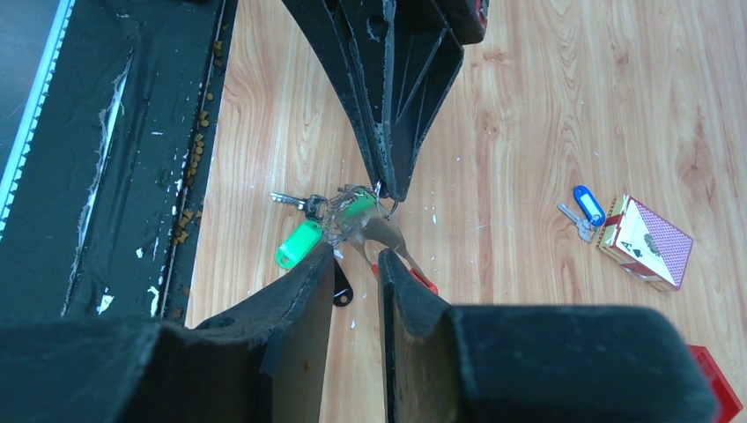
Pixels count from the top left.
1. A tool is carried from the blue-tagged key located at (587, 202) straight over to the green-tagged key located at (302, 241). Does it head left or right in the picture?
left
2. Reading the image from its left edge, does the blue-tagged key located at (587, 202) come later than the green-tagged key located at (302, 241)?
yes
